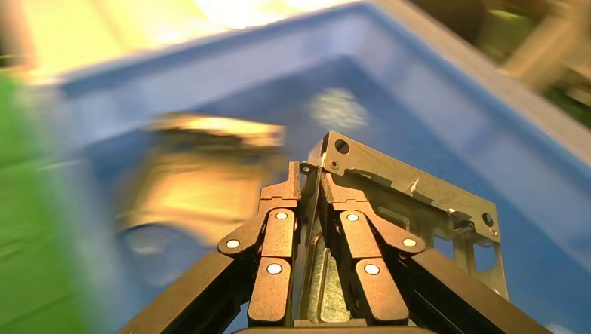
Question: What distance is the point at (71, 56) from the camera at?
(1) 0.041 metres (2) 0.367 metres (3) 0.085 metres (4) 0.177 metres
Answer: 2

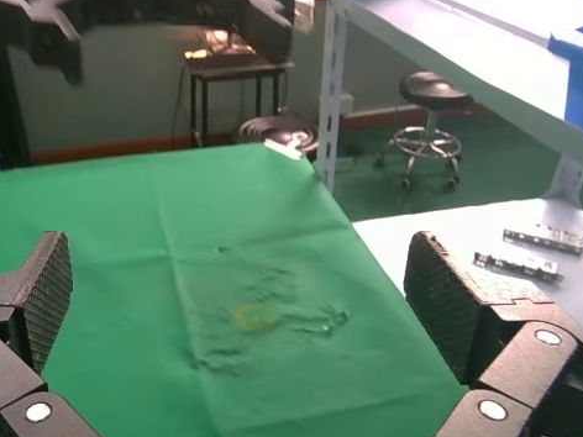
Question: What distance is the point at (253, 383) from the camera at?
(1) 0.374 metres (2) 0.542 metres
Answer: 2

